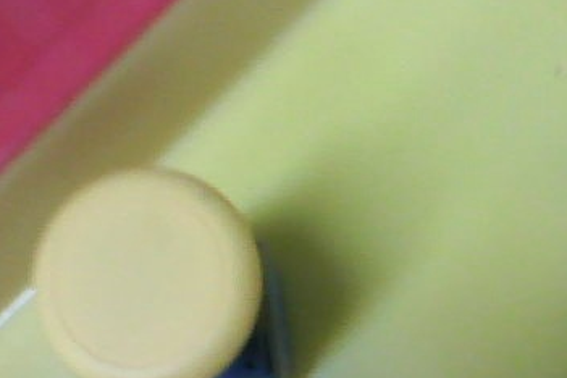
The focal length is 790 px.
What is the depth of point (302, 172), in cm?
20.8
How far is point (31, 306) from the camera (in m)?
0.213
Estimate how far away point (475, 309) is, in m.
0.196
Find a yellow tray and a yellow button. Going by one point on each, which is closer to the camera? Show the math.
Yellow tray: at (519, 146), depth ≈ 20.1 cm
Yellow button: at (149, 267), depth ≈ 12.9 cm
Compare the depths: 12.9 < 20.1
Closer to the camera: yellow button
